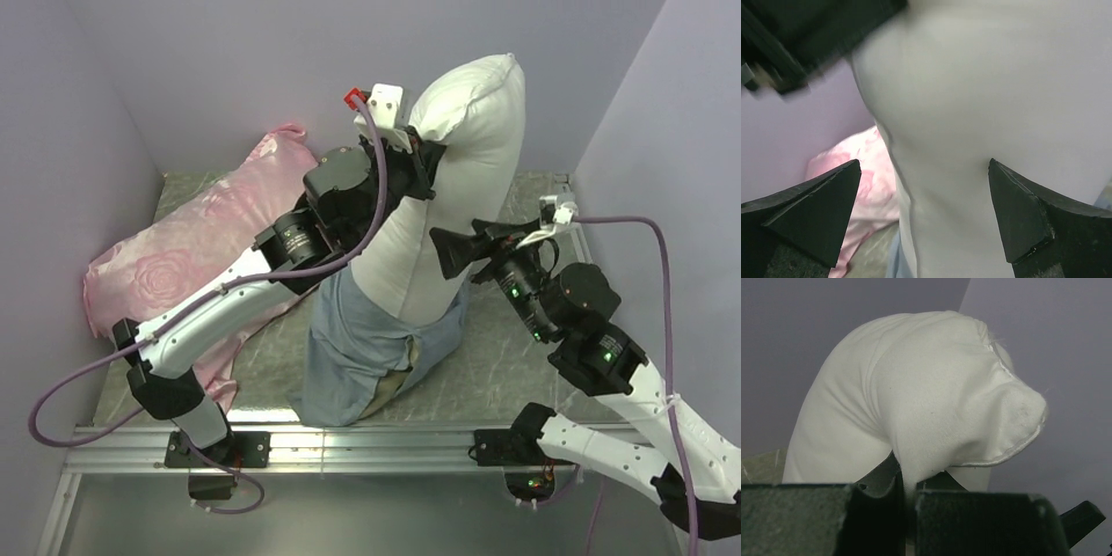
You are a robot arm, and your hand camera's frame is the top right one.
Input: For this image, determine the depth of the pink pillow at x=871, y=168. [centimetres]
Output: About 64.0 cm
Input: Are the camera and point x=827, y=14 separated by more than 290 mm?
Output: No
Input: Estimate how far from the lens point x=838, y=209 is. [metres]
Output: About 0.115 m
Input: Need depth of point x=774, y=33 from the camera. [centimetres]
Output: About 12.2 cm
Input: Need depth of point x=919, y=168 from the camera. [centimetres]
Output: About 17.5 cm
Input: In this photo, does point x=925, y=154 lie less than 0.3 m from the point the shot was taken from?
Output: Yes
